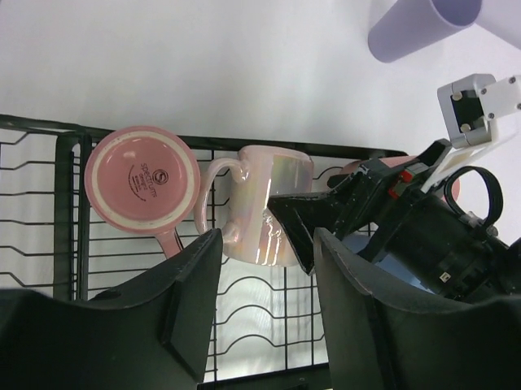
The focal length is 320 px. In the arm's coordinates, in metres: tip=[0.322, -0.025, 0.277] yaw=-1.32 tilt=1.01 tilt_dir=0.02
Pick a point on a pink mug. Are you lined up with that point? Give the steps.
Pink mug: at (142, 171)
Going straight down, the gripper lands at: (199, 230)
Error right in the image ≈ -0.062 m
Error up in the image ≈ 0.048 m
Image right, in the arm's axes = (cos(yaw), sin(yaw)) = (cos(-1.32), sin(-1.32)) = (0.248, -0.969)
Image up, in the arm's axes = (-sin(yaw), cos(yaw)) = (0.969, 0.248)
Move = error right × image right + error up × image up = -0.062 × (0.248, -0.969) + 0.048 × (0.969, 0.248) = (0.031, 0.072) m
Goal = tip + move = (0.322, -0.025) + (0.031, 0.072) = (0.353, 0.047) m
Length of the move = √(0.031² + 0.072²) = 0.078 m
Lined up (within 0.02 m)? 0.078 ≥ 0.02, so no
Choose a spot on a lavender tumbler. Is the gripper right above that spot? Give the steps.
Lavender tumbler: at (413, 24)
Going straight down, the gripper lands at: (199, 230)
Error right in the image ≈ 0.253 m
Error up in the image ≈ 0.260 m
Image right, in the arm's axes = (cos(yaw), sin(yaw)) = (cos(-1.32), sin(-1.32)) = (0.248, -0.969)
Image up, in the arm's axes = (-sin(yaw), cos(yaw)) = (0.969, 0.248)
Move = error right × image right + error up × image up = 0.253 × (0.248, -0.969) + 0.260 × (0.969, 0.248) = (0.315, -0.181) m
Goal = tip + move = (0.322, -0.025) + (0.315, -0.181) = (0.637, -0.206) m
Length of the move = √(0.315² + (-0.181)²) = 0.363 m
Lined up (within 0.02 m)? 0.363 ≥ 0.02, so no
